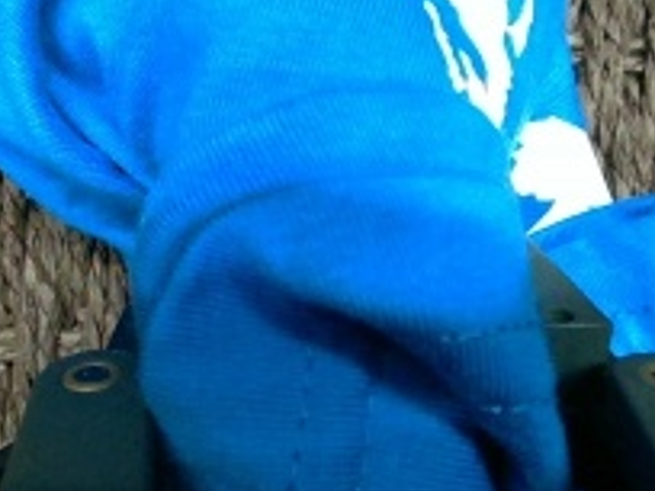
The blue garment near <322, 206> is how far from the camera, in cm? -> 6.7 cm
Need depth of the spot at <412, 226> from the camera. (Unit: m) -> 0.067 m
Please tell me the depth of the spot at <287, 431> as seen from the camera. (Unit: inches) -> 2.6 in
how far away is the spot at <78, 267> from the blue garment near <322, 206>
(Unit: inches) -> 2.5 in
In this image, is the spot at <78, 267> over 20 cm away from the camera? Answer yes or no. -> No
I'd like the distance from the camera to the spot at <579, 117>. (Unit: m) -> 0.120 m
